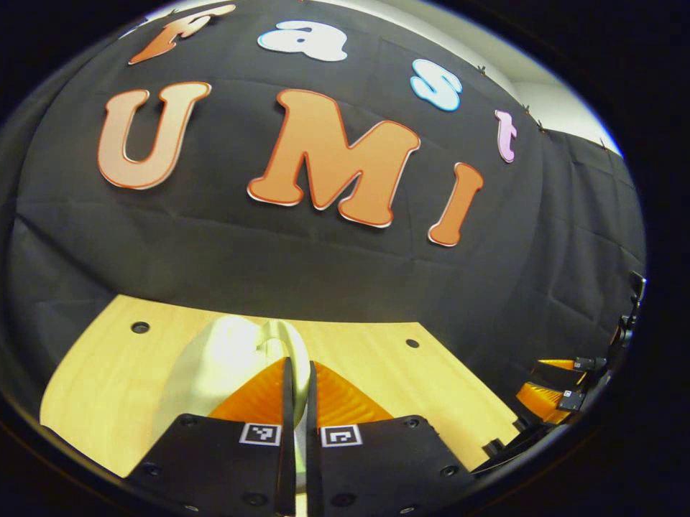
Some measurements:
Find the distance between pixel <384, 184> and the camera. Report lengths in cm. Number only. 56.3
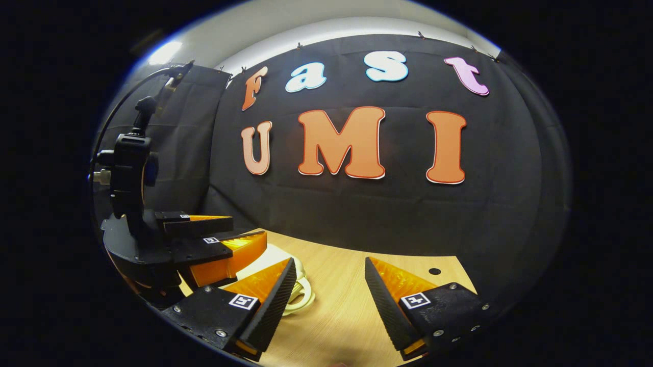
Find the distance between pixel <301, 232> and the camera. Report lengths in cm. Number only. 80.6
